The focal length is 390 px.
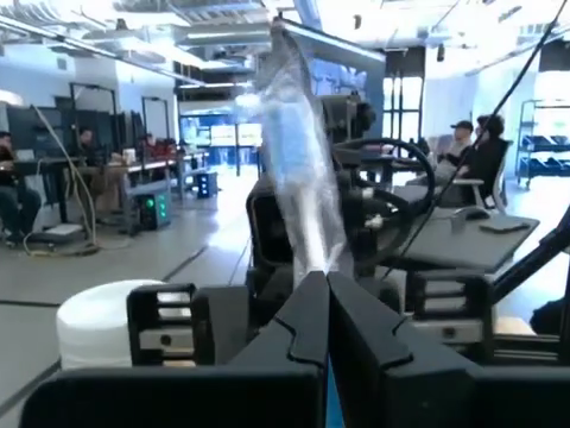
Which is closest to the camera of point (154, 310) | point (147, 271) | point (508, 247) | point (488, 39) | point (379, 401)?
point (379, 401)

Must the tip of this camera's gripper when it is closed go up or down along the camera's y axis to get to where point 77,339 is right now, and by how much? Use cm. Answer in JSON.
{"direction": "down", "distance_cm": 8.2}

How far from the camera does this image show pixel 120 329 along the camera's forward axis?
1.021 ft

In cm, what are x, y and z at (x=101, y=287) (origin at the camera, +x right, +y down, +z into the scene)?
(-18.1, 7.2, 37.8)

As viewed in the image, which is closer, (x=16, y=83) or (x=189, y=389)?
(x=189, y=389)

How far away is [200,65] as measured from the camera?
539.5 centimetres

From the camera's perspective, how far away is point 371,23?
4793 millimetres

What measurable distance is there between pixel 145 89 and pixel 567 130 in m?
5.523

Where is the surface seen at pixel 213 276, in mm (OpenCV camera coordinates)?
(-596, 519, 3201)

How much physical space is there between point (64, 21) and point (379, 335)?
5.815 metres

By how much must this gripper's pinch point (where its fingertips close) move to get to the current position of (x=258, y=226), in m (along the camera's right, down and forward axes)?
(-0.025, -0.013, 0.101)

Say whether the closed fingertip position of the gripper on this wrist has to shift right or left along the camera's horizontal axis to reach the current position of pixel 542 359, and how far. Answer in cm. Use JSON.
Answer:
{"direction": "right", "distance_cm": 38.7}

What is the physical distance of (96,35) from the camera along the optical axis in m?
4.987

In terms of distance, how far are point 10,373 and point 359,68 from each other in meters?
2.261

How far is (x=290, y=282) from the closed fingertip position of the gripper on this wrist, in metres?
0.092

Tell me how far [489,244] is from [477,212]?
31.6 centimetres

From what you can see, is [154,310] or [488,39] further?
[488,39]

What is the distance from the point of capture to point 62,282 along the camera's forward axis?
3.137m

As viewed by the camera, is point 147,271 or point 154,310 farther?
point 147,271

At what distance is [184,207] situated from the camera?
5.586 metres

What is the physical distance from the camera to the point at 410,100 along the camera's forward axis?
4955 mm

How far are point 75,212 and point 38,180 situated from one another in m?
0.514

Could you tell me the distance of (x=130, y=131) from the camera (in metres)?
5.108

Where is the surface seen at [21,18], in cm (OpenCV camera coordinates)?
(-311.0, -231.0, 454.9)

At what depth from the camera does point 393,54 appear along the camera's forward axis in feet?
16.097

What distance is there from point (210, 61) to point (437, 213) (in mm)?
4855

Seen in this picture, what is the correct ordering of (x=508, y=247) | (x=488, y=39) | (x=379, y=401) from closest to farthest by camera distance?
(x=379, y=401)
(x=508, y=247)
(x=488, y=39)
